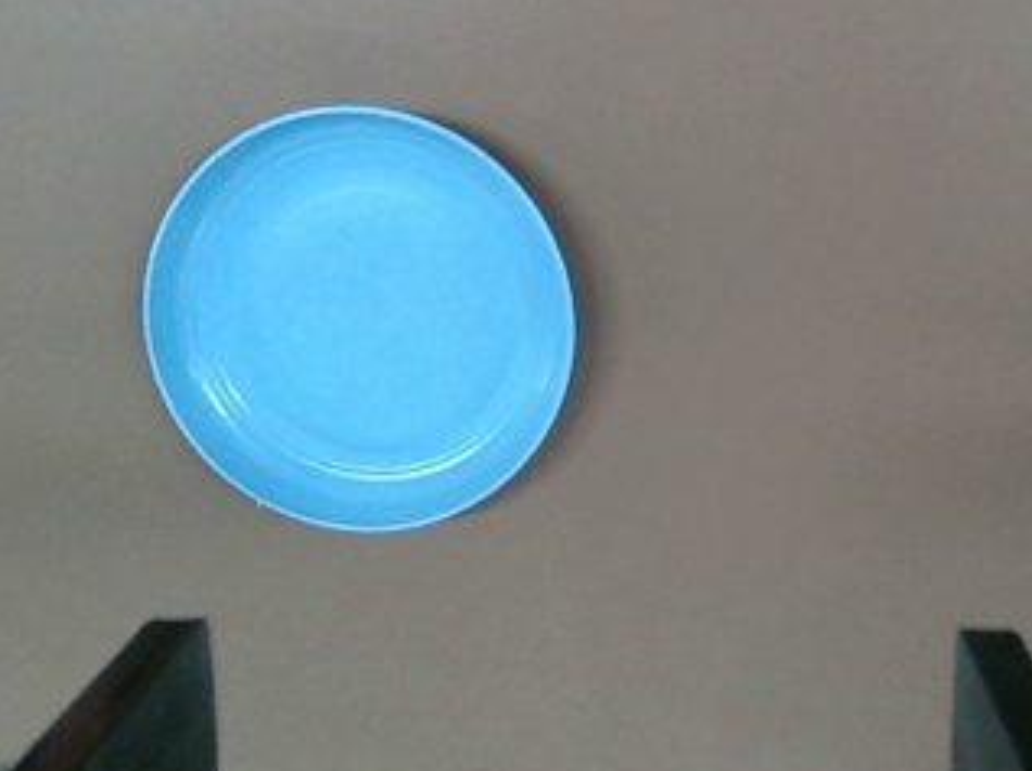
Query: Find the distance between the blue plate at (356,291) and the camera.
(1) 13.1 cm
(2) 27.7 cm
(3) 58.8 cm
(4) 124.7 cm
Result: 3
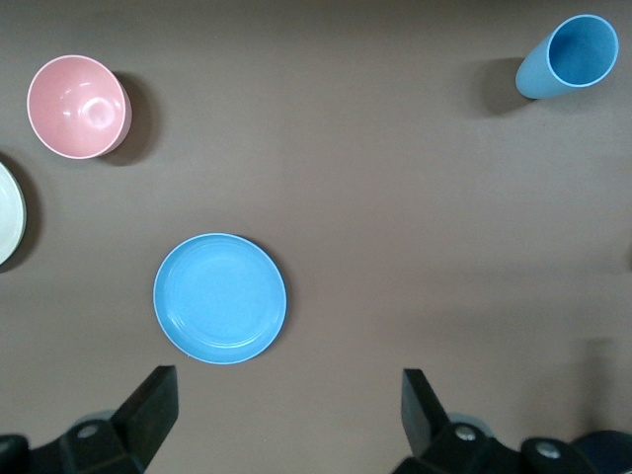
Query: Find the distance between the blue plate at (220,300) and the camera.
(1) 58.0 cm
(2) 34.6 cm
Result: 1
